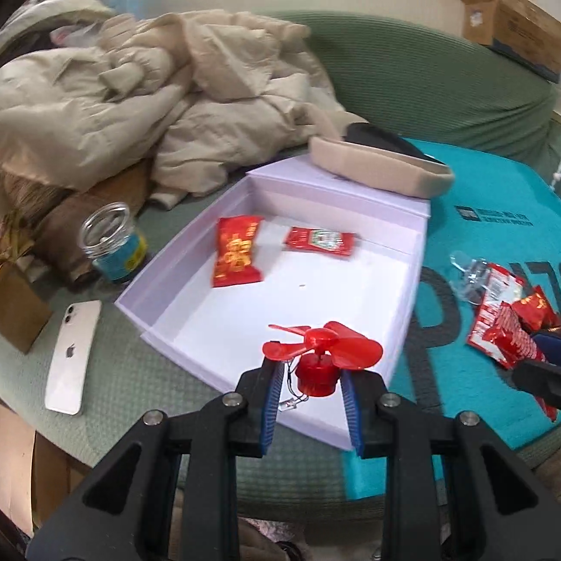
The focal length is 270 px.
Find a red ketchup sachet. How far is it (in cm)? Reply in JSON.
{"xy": [320, 240], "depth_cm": 30.0}
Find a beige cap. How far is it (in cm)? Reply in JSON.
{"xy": [381, 166], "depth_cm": 27.8}
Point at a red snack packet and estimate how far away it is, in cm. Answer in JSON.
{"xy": [237, 253], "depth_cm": 26.3}
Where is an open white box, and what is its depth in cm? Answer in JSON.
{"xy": [364, 311], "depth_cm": 24.9}
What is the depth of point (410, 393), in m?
0.20
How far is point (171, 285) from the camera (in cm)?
24.5
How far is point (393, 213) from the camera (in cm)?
27.1
